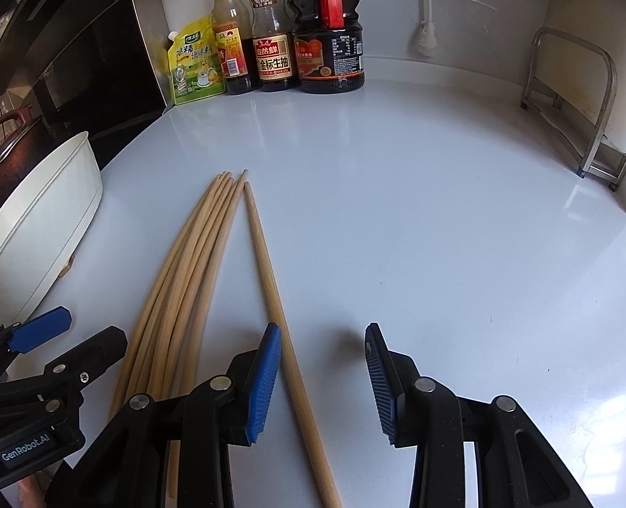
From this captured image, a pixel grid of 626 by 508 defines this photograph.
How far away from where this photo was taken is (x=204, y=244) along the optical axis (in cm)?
17.5

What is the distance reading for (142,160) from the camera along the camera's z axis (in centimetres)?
30.4

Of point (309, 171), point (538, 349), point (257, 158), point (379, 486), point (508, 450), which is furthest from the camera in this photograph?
point (257, 158)

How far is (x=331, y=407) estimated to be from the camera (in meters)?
0.110

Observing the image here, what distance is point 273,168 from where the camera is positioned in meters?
0.231

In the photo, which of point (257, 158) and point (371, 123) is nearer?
point (257, 158)

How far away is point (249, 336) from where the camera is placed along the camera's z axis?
0.137 metres

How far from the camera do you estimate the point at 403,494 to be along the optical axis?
7.8 centimetres

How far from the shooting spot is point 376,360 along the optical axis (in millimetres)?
94

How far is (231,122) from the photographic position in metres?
0.322

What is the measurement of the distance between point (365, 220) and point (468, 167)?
122mm

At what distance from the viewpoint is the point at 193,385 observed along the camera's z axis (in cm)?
11.9

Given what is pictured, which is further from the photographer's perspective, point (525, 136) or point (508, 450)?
point (525, 136)

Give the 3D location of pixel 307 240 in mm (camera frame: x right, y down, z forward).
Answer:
(-3, -8, 173)

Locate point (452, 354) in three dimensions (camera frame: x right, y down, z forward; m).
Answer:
(0.069, 0.049, 0.116)

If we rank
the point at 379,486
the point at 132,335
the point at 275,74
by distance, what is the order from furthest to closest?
the point at 275,74
the point at 132,335
the point at 379,486

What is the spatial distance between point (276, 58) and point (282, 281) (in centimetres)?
36.6

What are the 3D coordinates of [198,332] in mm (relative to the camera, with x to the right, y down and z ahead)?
(-64, 42, 137)

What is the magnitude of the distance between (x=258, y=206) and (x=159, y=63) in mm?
465

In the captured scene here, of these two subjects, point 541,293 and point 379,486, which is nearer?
point 379,486

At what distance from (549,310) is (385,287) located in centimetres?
10.9

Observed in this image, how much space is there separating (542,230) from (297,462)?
223 millimetres
